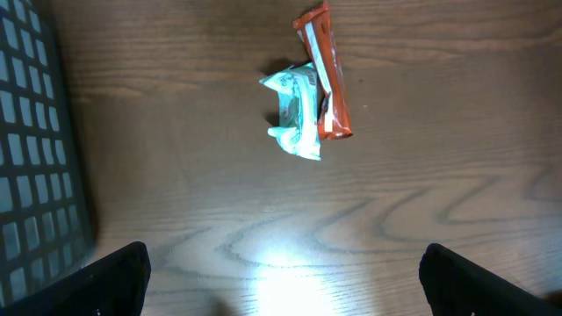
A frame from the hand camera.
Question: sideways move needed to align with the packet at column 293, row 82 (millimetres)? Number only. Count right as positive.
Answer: 13

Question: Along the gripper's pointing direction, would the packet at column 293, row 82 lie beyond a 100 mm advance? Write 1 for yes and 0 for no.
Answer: 1

